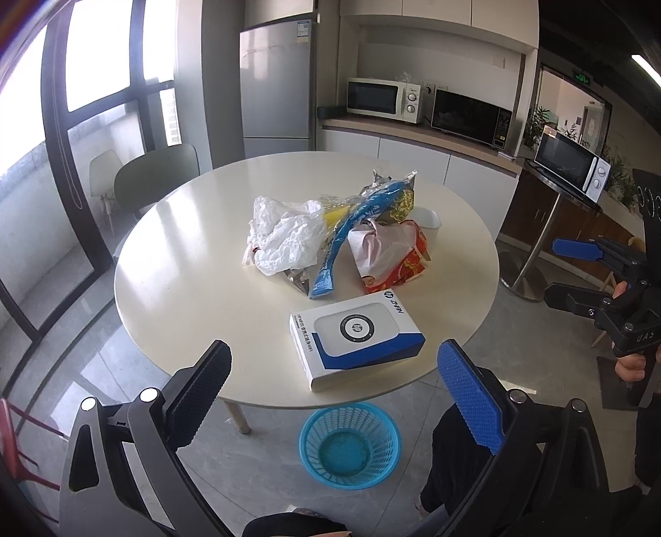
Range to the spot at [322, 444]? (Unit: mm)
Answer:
728 mm.
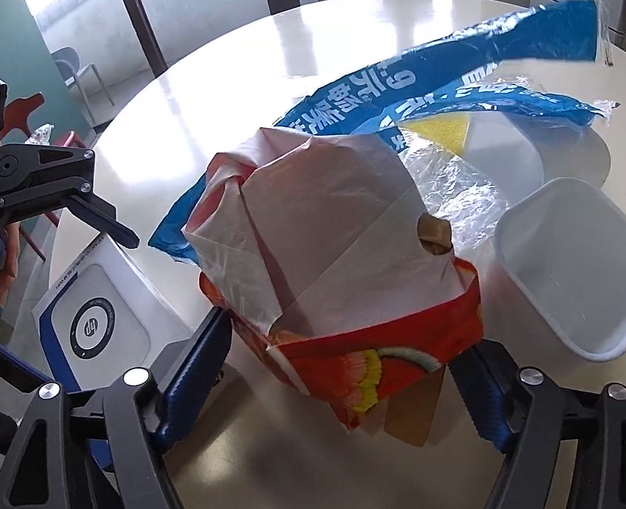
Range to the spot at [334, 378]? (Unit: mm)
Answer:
83 mm.
